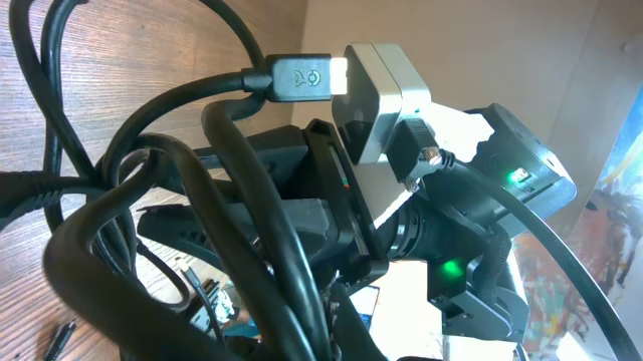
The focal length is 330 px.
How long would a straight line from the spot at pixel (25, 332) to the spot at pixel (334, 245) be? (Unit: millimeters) 324 millimetres.
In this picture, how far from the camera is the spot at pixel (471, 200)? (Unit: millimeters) 197 millimetres.
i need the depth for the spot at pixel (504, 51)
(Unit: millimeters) 763 millimetres.
